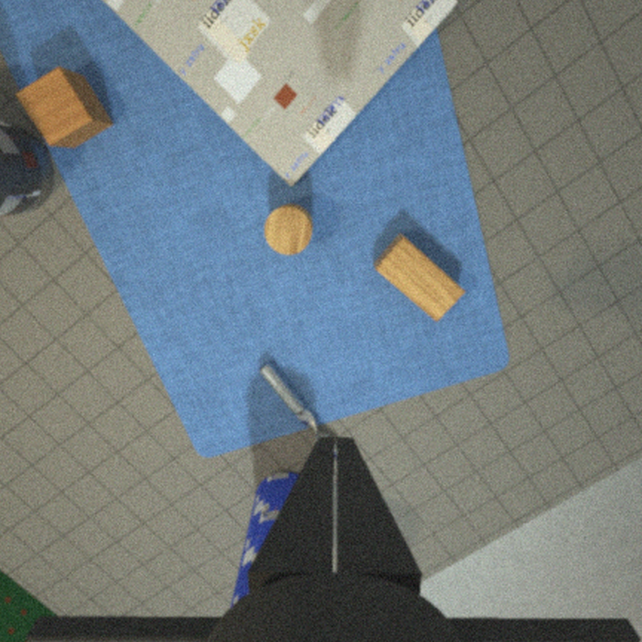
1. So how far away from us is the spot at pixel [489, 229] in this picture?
approximately 14.0 in
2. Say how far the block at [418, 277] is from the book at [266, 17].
approximately 7.5 in
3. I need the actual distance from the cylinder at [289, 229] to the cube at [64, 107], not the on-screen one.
approximately 6.0 in
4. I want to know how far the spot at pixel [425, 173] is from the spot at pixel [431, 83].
approximately 2.2 in
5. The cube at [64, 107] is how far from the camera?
approximately 12.0 in
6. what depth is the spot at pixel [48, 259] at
approximately 14.5 in
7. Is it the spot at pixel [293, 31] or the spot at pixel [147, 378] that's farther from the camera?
the spot at pixel [147, 378]
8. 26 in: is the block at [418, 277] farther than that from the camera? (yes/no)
no
